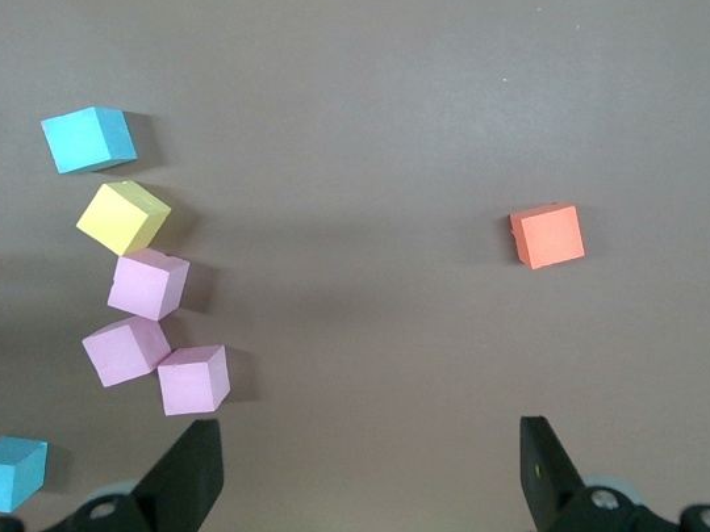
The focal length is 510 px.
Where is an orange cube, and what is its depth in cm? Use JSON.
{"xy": [548, 238], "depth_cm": 55.9}
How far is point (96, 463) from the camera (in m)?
0.669
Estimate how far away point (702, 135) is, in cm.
59.9
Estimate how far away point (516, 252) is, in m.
0.623
